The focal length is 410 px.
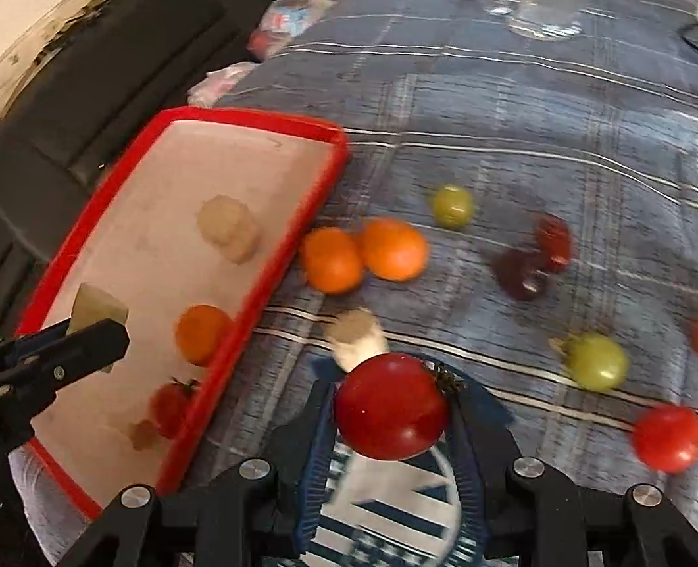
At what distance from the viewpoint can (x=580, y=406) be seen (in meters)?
0.160

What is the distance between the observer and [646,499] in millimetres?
56

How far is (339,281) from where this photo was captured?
21.3 cm

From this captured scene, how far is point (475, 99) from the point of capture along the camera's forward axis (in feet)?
0.873

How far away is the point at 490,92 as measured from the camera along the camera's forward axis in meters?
0.259

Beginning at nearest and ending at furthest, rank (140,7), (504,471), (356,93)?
(504,471), (356,93), (140,7)

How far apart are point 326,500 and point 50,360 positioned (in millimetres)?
138

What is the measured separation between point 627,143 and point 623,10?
27.3 centimetres

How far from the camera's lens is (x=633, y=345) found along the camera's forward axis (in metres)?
0.164

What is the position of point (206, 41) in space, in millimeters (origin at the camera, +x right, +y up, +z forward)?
(-407, 663, 924)

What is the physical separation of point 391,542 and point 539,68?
0.363 meters

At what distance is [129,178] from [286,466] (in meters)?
0.334

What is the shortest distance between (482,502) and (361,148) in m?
0.263

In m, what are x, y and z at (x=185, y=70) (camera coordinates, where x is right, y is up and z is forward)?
(-0.444, 0.559, 0.906)

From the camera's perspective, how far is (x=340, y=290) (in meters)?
0.218

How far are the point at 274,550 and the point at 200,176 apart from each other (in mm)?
303

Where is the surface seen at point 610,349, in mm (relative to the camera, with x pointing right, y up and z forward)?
(115, -29, 150)

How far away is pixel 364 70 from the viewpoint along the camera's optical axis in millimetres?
348

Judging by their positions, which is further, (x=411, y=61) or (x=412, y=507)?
(x=411, y=61)

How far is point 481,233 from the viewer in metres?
0.222

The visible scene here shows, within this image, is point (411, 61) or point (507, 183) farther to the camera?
point (411, 61)

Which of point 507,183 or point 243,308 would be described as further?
point 507,183

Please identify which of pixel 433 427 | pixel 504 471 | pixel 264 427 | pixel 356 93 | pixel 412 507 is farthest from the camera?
pixel 356 93
